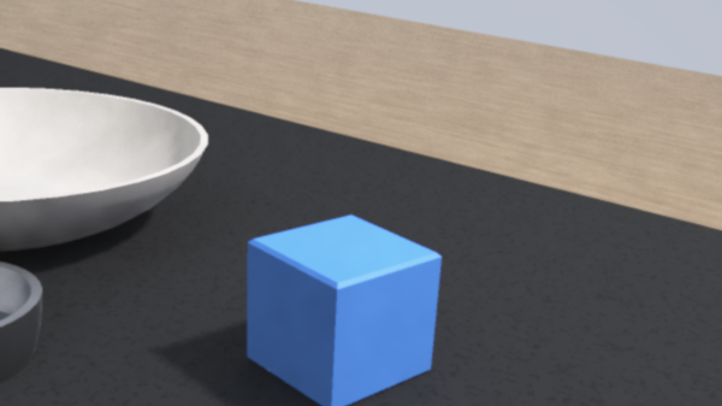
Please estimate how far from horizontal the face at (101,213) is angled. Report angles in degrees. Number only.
51
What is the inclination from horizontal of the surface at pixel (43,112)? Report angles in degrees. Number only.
53
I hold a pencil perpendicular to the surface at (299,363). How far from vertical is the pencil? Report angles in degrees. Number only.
90
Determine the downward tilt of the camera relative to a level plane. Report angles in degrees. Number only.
19
